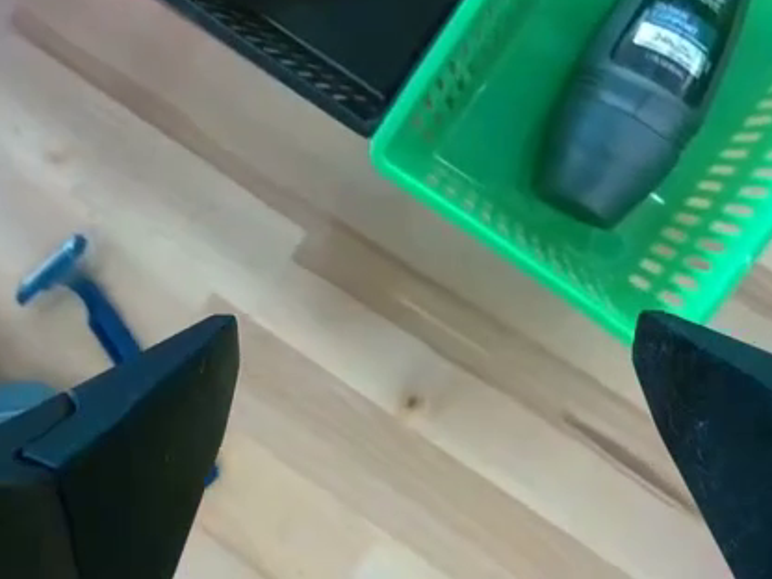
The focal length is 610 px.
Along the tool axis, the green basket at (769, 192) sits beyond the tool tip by 8.0 cm.
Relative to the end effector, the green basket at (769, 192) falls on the right.
